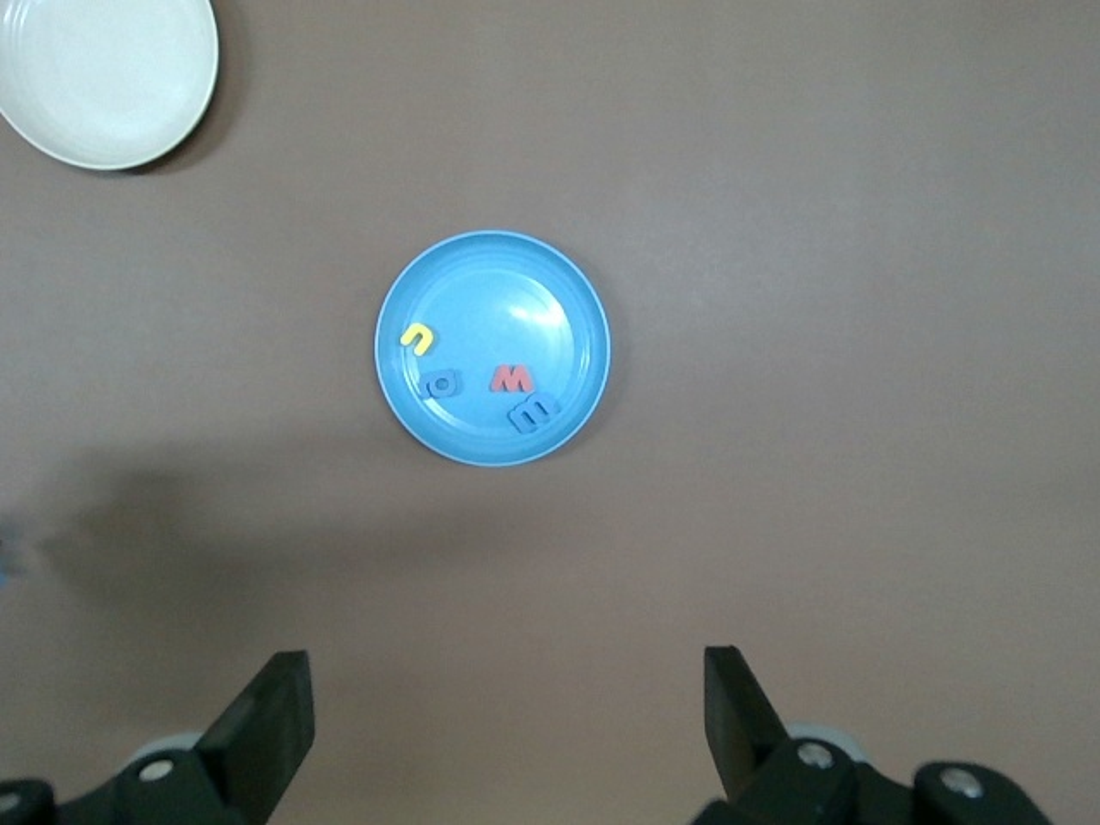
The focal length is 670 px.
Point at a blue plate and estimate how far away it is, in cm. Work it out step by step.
Pixel: (490, 336)
Edge pixels: (375, 348), (609, 348)
Span in the image = 609 - 375 = 234 px
Physical span: about 19.8 cm
Distance from the camera = focal length * physical span / span in the image = 670 * 19.8 / 234 = 56.7 cm
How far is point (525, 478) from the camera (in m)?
0.597
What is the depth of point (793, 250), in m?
0.571
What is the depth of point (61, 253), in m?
0.581
